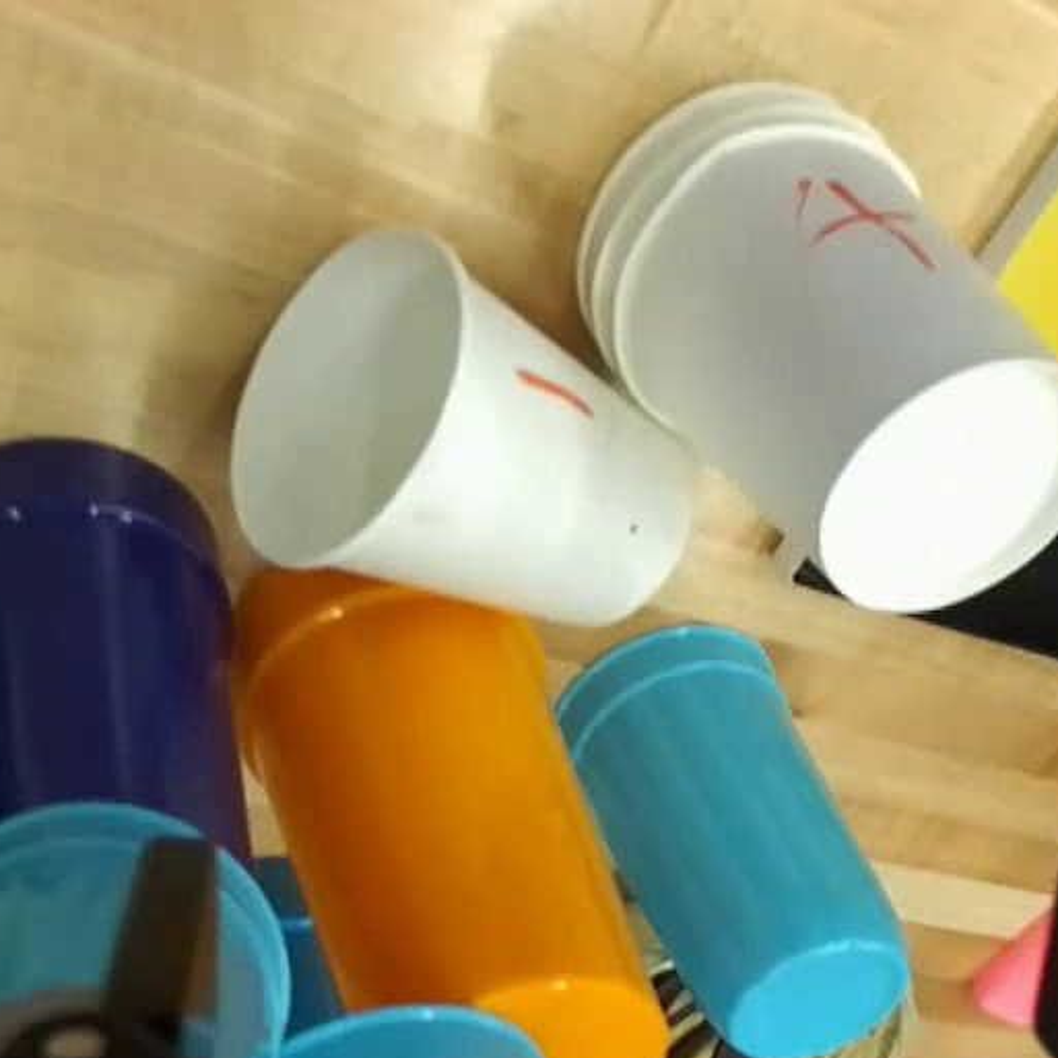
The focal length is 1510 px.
Input: After mirroring the image top-to-bottom, which would appear higher, the blue cup at (735, 852) or the white cup at (450, 467)?
Output: The blue cup
Input: Rejecting the object shown higher in the frame, which of the blue cup at (735, 852) or the white cup at (450, 467) would be chosen?
Output: The blue cup
